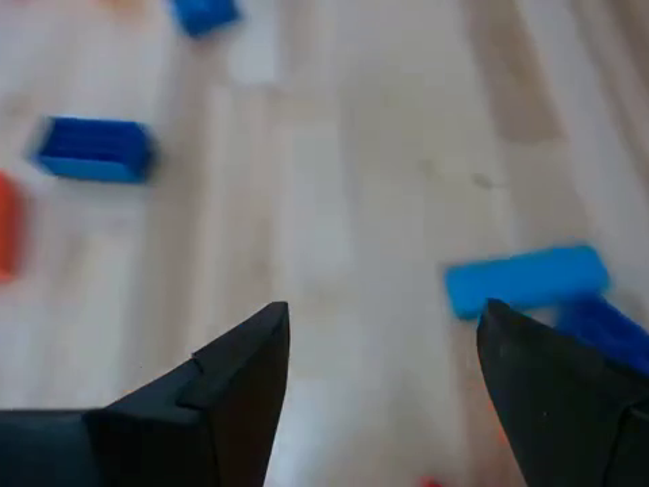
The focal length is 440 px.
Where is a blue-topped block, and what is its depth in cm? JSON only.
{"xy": [91, 149], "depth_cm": 26.1}
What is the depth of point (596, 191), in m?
0.25
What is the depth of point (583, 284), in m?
0.21
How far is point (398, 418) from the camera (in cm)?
20.4
